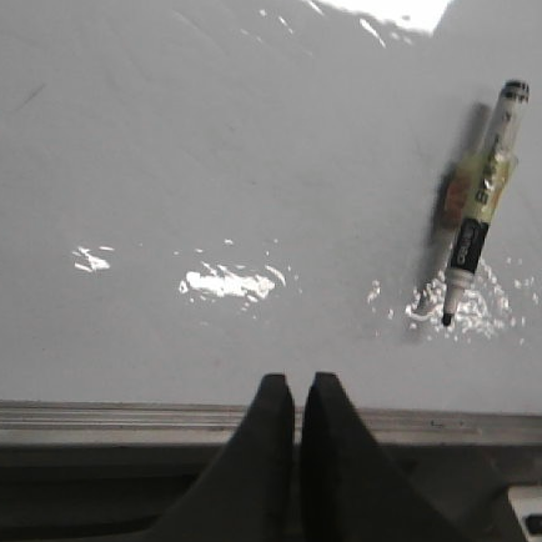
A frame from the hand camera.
Tell me how much farther the gripper must advance to line up with the marker near <492, 167>. I need it in mm. Just the number. -> 209
By how much, and which way, is the marker near <492, 167> off to the side of the gripper in mm? Just the number. Use signs: + is left. -> -100
